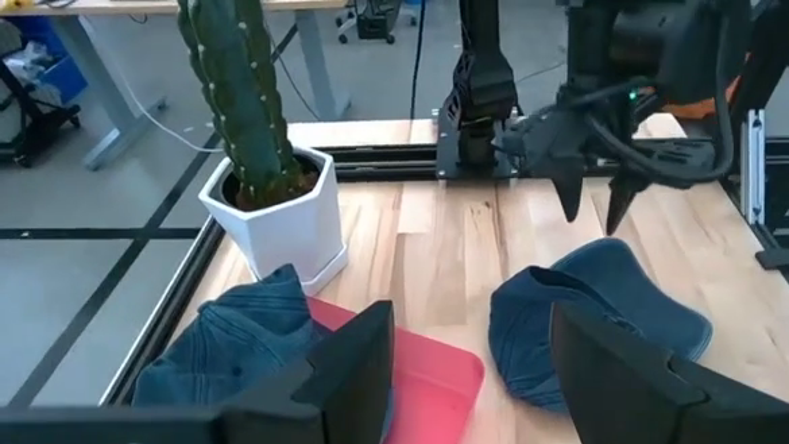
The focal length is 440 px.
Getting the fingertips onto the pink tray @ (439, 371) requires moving one centimetre left, twenty-one centimetres down and twenty-seven centimetres forward.
